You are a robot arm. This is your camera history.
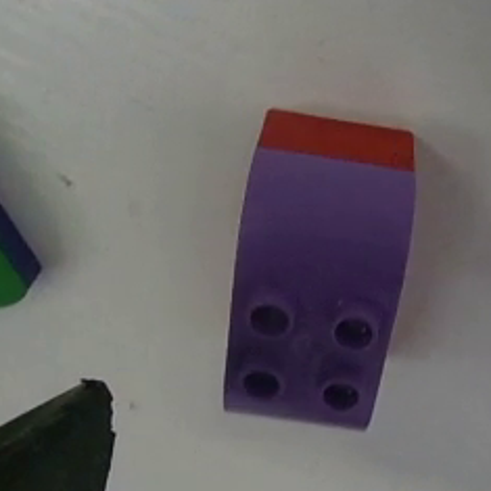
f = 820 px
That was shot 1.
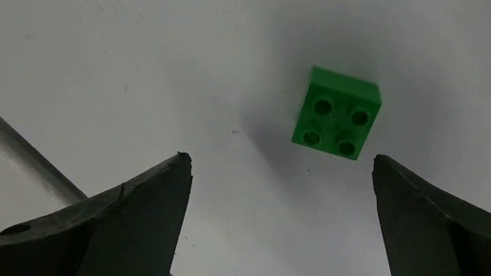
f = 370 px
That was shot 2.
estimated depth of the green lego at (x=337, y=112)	16.2cm
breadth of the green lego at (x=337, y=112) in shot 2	3.1cm
